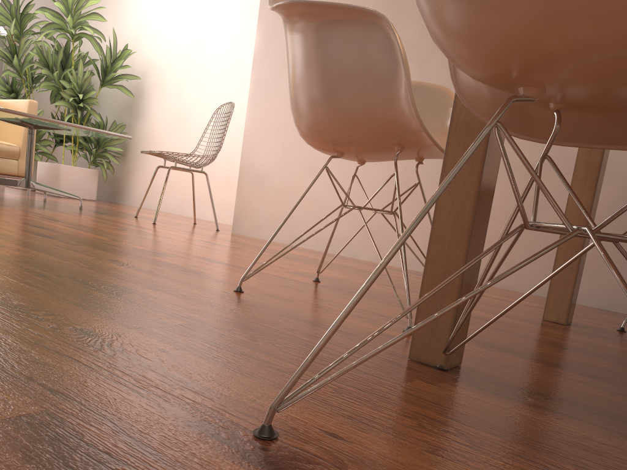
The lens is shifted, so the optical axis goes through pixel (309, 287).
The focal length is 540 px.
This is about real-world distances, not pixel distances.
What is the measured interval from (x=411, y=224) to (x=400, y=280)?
1.76 m

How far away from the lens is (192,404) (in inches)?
25.7

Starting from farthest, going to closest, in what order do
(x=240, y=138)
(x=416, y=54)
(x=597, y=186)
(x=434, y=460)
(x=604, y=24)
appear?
1. (x=240, y=138)
2. (x=416, y=54)
3. (x=597, y=186)
4. (x=434, y=460)
5. (x=604, y=24)

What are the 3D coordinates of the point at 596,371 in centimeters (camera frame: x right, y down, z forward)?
(60, 18, 114)

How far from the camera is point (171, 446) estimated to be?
539mm

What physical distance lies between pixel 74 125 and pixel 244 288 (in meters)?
2.59

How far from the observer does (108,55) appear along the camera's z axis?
17.1 feet

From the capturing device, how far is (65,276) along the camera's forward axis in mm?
1328

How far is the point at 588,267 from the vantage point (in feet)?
7.80

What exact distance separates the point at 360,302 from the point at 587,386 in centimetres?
71

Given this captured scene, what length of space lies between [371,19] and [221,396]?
931 millimetres

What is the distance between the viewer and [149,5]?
17.4 ft

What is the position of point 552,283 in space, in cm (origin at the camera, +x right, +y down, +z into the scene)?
(78, -1, 174)

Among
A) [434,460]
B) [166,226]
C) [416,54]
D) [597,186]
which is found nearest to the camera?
[434,460]

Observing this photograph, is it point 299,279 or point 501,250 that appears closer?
point 299,279

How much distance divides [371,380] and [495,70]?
49 cm

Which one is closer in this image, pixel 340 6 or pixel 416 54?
pixel 340 6

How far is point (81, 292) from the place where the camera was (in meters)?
1.18

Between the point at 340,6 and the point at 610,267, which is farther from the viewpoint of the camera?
the point at 340,6

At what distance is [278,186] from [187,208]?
1.87 metres

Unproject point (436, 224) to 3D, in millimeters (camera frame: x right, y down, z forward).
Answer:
(229, -112, 970)

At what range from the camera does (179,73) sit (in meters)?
5.07

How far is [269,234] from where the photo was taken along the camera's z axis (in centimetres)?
350
